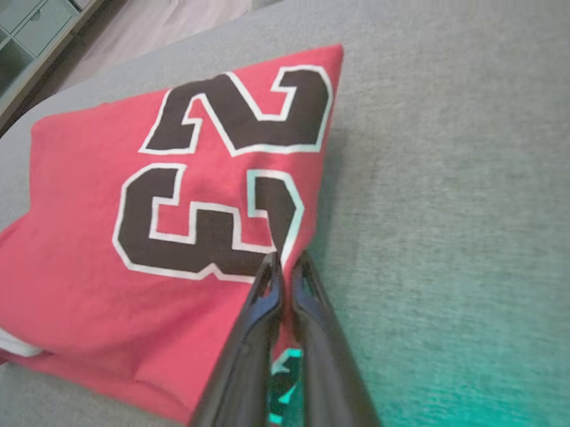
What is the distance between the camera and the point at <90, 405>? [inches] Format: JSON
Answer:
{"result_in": 5.0}
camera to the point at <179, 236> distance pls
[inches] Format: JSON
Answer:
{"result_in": 4.3}
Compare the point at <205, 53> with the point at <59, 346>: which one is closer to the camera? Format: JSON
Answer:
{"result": "point at <59, 346>"}
